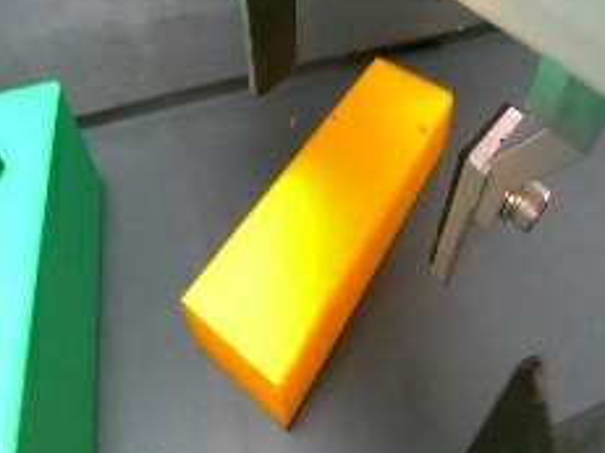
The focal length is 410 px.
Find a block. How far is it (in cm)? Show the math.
Location: (276, 299)
Opposite edges: (260, 200), (375, 264)
Span in pixels = √((375 − 260)² + (264 − 200)²) = 132 px
Actual span ≈ 5.5 cm
Depth = focal length × actual span / span in pixels = 410 × 5.5 / 132 = 17.1 cm
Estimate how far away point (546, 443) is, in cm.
9.6
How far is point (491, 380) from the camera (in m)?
0.174
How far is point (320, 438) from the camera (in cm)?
16.3
